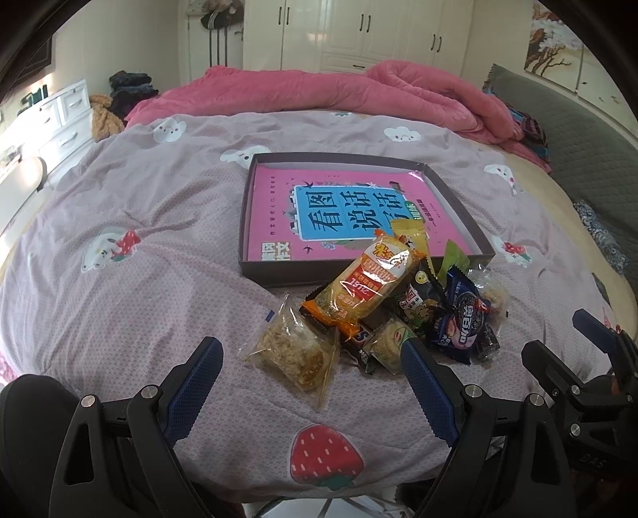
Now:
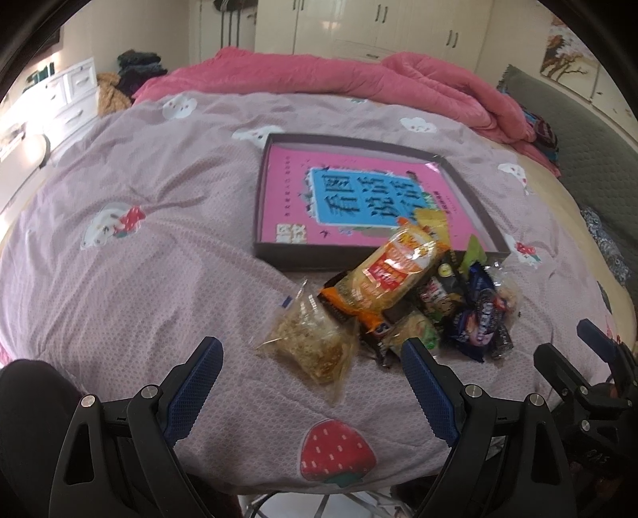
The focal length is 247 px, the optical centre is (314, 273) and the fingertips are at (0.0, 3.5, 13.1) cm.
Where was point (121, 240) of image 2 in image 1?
[118, 263]
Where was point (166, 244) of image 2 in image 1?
[161, 266]
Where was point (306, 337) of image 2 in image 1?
[288, 347]
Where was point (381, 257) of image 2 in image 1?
[357, 269]
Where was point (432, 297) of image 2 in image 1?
[410, 304]
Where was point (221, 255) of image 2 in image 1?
[210, 275]
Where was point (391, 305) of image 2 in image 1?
[367, 314]
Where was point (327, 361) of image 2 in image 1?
[308, 369]
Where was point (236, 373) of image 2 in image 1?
[227, 383]
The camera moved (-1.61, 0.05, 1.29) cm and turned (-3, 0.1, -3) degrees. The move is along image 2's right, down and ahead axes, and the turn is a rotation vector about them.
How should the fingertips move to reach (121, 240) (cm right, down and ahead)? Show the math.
Match in image 1: (118, 263)
Lens distortion: too large to triangulate
Depth ≈ 20.5 cm
Right of the camera ≈ -20.9 cm
Down from the camera ≈ -3.5 cm
Offset = (right, down, depth) - fingertips = (-20.9, -3.5, 20.5) - (0.0, 3.5, 13.1) = (-20.9, -7.0, 7.4) cm
Between the fingers? no
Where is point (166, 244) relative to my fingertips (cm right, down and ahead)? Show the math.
Match in image 1: (161, 266)
Lens distortion: too large to triangulate
Depth ≈ 21.2 cm
Right of the camera ≈ -14.6 cm
Down from the camera ≈ -2.8 cm
Offset = (right, down, depth) - fingertips = (-14.6, -2.8, 21.2) - (0.0, 3.5, 13.1) = (-14.6, -6.3, 8.1) cm
Between the fingers? no
